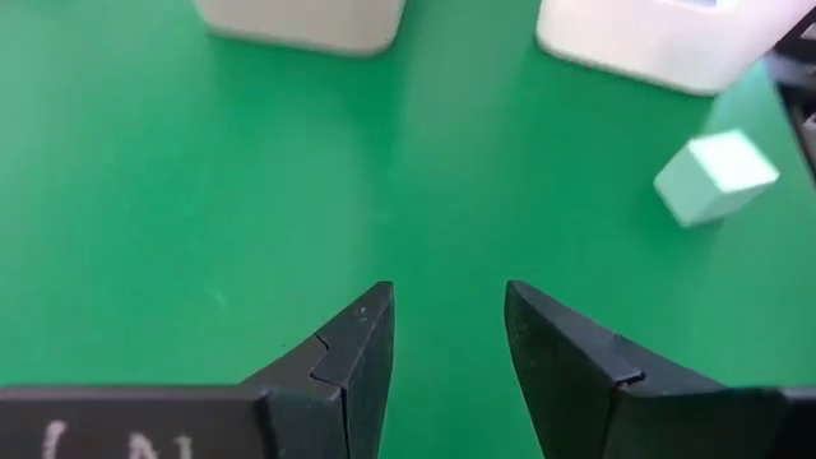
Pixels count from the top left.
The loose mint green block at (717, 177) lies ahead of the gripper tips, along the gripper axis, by 8 cm.
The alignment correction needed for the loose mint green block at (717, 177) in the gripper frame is 12 cm right and 2 cm up.
